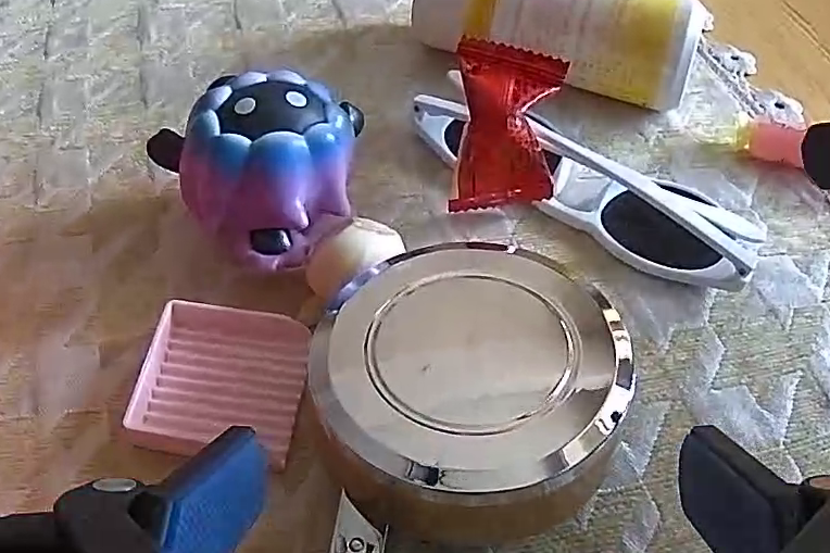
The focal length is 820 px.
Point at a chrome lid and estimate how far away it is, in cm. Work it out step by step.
Pixel: (470, 380)
Endpoints: (312, 338), (611, 442)
Apparent size = √((611 - 312)² + (442 - 338)²) = 317 px
Physical size ≈ 7.2 cm
Depth = focal length · physical size / apparent size = 820 · 7.2 / 317 = 18.6 cm
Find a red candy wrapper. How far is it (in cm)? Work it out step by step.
Pixel: (500, 140)
Endpoints: (504, 207), (513, 45)
Apparent size = √((513 - 504)² + (207 - 45)²) = 162 px
Physical size ≈ 5.1 cm
Depth = focal length · physical size / apparent size = 820 · 5.1 / 162 = 25.8 cm
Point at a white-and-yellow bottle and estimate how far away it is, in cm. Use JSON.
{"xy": [558, 21], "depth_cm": 28.1}
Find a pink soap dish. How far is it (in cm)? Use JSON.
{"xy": [215, 389], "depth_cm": 20.2}
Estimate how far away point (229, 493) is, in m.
0.12
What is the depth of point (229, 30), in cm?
32.3
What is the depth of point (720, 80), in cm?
32.4
